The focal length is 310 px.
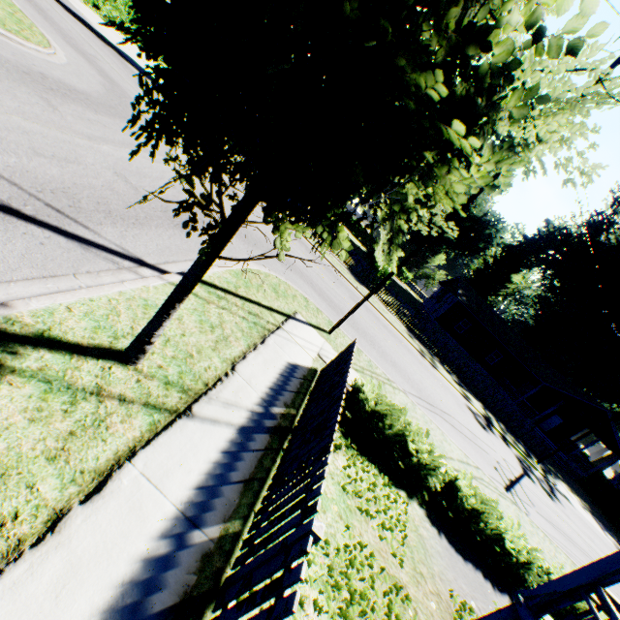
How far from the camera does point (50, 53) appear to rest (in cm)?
1002

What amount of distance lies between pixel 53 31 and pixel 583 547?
103 feet

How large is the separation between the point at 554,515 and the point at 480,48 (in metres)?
19.5

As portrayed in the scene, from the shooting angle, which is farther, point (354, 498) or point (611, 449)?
point (611, 449)

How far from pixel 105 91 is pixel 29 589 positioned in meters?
14.7

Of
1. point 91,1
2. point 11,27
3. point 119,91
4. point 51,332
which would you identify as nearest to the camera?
point 51,332

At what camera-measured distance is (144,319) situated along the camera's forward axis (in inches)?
178

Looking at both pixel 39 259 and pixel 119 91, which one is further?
pixel 119 91

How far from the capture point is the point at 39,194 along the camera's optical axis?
498 centimetres

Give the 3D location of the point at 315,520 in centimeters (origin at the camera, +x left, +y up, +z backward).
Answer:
(-4, -173, -254)

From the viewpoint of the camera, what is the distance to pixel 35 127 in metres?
6.30

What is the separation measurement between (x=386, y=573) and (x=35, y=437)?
15.7 feet

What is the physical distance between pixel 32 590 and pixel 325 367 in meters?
5.65

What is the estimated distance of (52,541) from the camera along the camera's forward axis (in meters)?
2.28

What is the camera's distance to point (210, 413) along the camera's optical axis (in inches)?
164

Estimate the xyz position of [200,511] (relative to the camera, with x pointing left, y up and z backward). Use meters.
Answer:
(1.12, -2.06, -3.17)

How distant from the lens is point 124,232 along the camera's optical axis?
19.4ft

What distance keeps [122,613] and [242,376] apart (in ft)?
10.3

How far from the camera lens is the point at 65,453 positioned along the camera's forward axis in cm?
271

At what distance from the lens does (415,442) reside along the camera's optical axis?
22.9 ft

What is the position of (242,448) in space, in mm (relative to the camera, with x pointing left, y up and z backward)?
(898, -1842, -4137)

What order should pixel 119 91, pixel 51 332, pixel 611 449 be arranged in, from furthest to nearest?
pixel 611 449
pixel 119 91
pixel 51 332

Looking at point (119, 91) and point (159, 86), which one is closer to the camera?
point (159, 86)
